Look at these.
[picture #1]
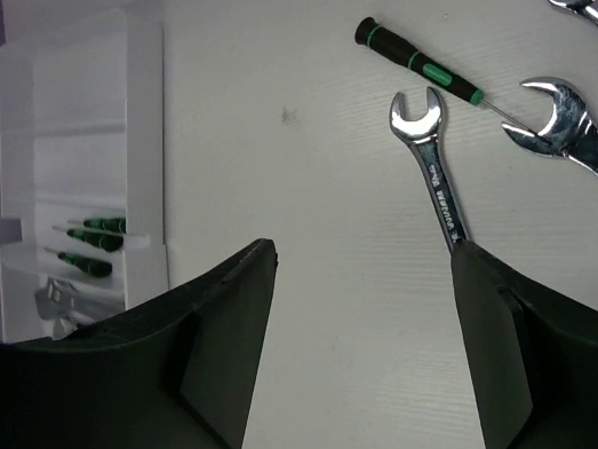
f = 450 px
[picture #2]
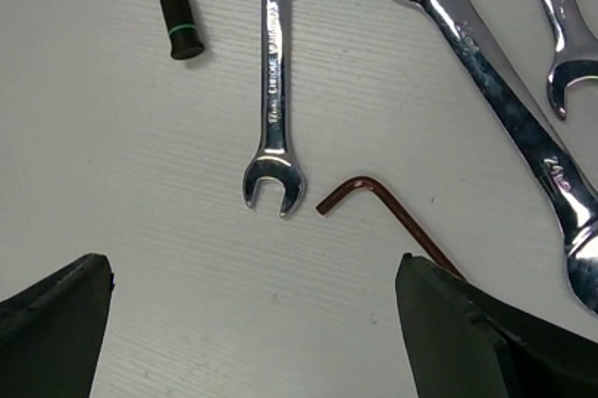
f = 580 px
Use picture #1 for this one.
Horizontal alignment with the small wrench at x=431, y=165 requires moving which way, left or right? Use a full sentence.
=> To grasp the small wrench at x=431, y=165, the jaws have to slide right.
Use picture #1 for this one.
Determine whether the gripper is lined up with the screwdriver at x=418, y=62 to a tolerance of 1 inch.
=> no
